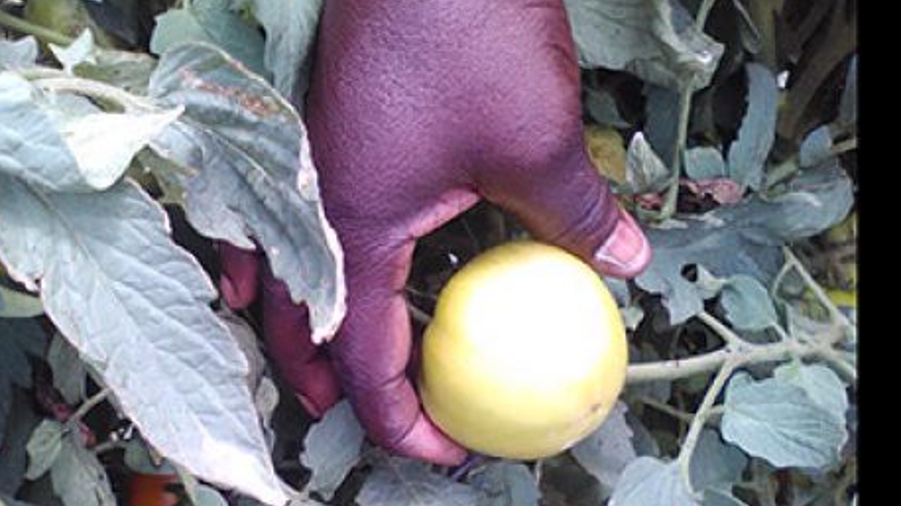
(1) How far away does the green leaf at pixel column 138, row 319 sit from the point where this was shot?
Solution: 21.4 inches
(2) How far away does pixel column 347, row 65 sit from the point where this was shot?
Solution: 24.3 inches
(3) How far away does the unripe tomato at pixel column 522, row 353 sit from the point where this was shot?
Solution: 24.5 inches
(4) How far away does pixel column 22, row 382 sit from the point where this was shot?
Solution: 25.5 inches
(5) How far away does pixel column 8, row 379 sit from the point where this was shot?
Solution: 25.4 inches
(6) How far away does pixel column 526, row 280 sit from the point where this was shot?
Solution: 24.8 inches
